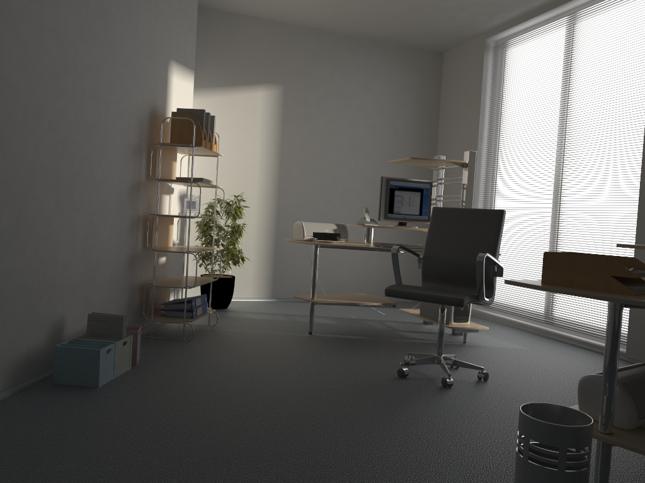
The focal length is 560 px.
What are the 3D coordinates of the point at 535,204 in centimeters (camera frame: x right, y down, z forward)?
(205, -36, 539)

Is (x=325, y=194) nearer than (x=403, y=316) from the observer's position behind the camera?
No

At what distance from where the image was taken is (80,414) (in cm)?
244

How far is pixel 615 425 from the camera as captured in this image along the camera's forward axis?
1.85 metres

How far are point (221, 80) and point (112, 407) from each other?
402 cm

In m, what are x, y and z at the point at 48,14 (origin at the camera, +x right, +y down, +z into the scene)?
(-1.36, -1.13, 2.77)

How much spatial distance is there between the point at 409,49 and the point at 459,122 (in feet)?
3.48

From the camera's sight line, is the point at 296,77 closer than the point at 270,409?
No

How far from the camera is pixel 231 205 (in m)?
5.49

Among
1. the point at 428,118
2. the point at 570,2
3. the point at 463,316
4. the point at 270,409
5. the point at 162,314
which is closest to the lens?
the point at 270,409

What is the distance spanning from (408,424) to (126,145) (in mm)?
2511

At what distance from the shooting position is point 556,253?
1.96 metres

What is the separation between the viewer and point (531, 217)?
5.42m

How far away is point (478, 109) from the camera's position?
19.6 feet

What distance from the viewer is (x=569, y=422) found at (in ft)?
5.79

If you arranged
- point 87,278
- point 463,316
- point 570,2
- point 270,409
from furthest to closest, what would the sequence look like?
point 570,2
point 463,316
point 87,278
point 270,409

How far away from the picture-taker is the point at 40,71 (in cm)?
274

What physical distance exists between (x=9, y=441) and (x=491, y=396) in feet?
7.62

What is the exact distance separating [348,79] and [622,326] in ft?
12.2

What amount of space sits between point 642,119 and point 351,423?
3.45 m

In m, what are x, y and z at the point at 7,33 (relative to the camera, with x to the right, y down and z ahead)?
(-1.40, -0.93, 2.49)

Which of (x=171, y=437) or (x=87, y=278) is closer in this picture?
(x=171, y=437)

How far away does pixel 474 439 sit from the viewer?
243cm
